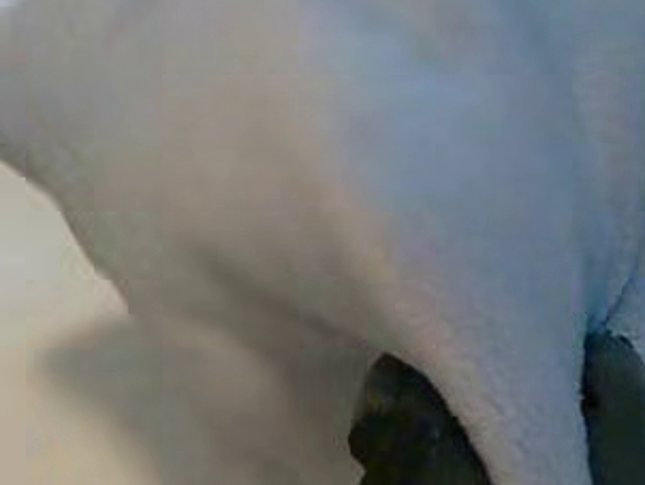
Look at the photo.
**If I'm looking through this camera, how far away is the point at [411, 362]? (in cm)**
The point at [411, 362] is at a depth of 7.0 cm.

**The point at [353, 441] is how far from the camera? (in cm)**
The camera is separated from the point at [353, 441] by 7.2 cm.

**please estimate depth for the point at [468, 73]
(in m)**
The z-distance from the camera to the point at [468, 73] is 0.090 m.

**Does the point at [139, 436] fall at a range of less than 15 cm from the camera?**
no

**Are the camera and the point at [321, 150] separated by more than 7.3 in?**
no

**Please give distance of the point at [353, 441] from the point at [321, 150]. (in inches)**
As the crow flies, the point at [353, 441] to the point at [321, 150] is 1.0 in.

